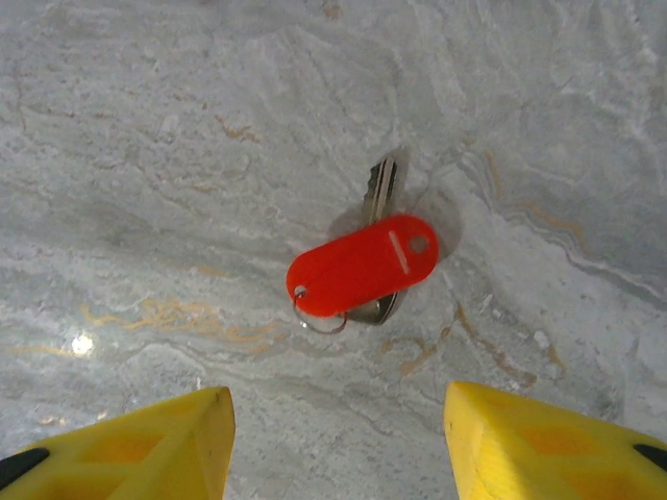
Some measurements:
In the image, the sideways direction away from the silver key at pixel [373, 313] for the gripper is left.
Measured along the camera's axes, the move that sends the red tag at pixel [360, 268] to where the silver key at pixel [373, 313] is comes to 5 mm to the right, 15 mm down and 7 mm forward.
